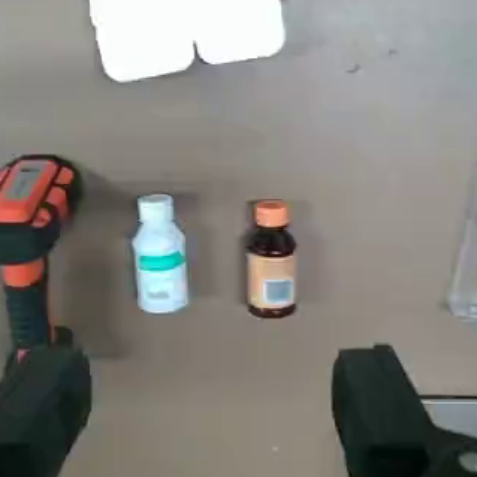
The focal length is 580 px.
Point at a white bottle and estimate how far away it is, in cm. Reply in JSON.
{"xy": [157, 242], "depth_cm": 49.7}
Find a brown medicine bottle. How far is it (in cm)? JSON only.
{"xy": [269, 245], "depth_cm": 50.0}
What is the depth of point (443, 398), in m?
0.57
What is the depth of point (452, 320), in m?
0.55
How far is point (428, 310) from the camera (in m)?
0.55
